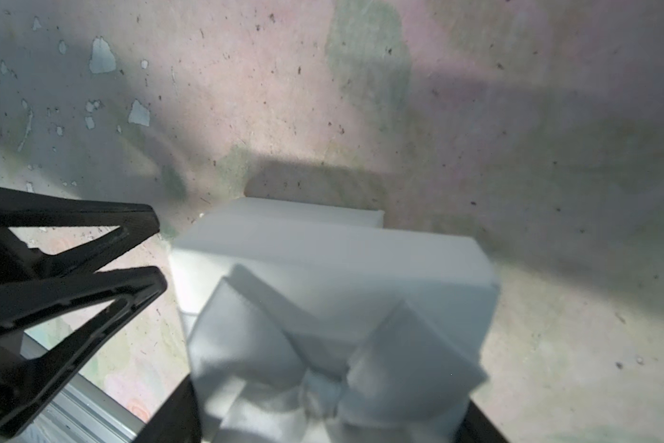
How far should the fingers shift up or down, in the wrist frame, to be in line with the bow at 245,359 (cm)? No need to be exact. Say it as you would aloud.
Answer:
Up three centimetres
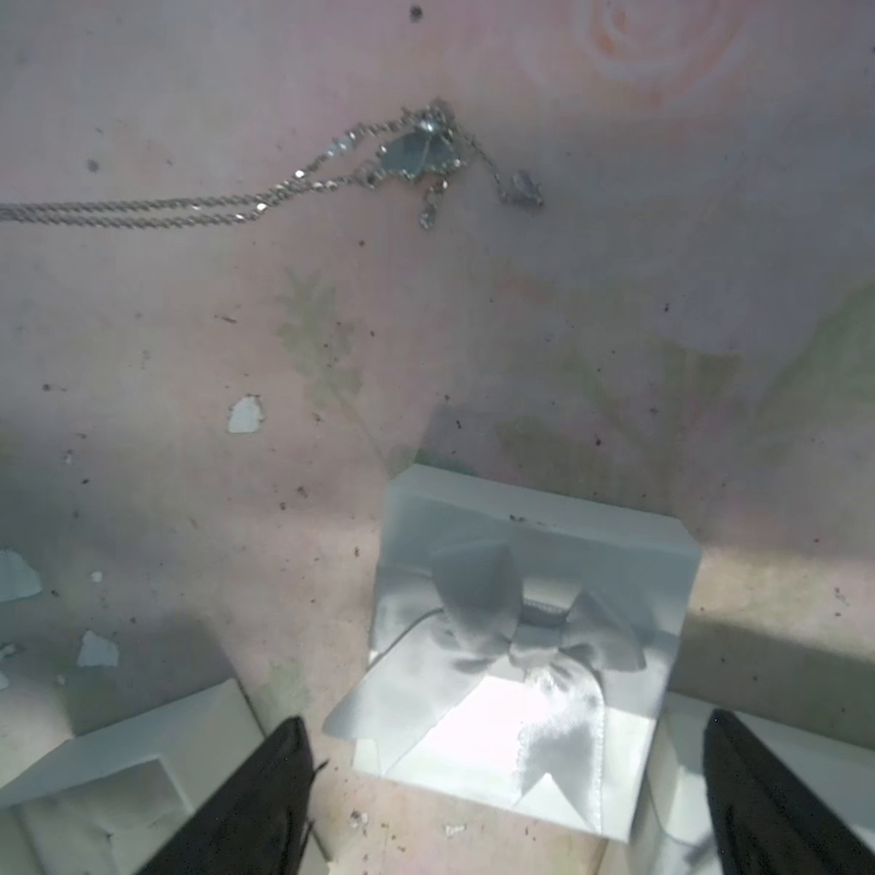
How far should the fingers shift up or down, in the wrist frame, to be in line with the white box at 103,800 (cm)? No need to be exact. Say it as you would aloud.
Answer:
Down six centimetres
